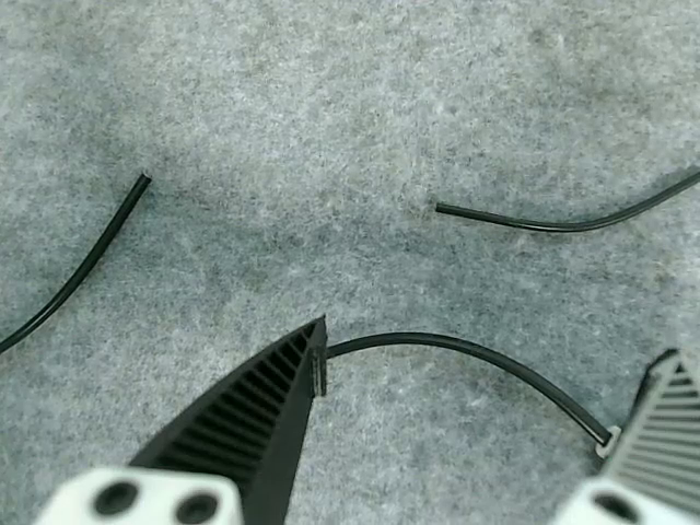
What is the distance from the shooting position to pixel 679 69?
0.190m

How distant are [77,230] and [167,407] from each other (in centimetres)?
7.9

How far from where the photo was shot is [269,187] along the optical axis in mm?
193

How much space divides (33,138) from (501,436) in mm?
215

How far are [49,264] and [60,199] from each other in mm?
26

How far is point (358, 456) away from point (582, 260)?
10.8 cm

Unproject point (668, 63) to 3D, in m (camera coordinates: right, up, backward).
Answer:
(0.123, 0.077, -0.190)

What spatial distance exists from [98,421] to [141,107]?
0.124m

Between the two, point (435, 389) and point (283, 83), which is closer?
point (435, 389)

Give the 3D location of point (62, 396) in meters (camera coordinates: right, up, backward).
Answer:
(-0.109, -0.051, -0.189)

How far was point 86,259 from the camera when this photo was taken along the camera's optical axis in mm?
190

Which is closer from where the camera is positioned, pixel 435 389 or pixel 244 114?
pixel 435 389

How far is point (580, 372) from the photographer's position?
17.5 cm

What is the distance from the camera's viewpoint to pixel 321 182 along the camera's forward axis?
0.632 ft

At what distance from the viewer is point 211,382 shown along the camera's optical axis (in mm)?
186

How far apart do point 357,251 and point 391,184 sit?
2.9 cm

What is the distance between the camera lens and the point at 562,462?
172 mm

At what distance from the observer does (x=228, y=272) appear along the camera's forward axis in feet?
0.623

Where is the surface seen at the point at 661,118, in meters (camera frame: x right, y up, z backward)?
(0.118, 0.055, -0.188)

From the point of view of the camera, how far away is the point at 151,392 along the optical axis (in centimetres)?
18.7
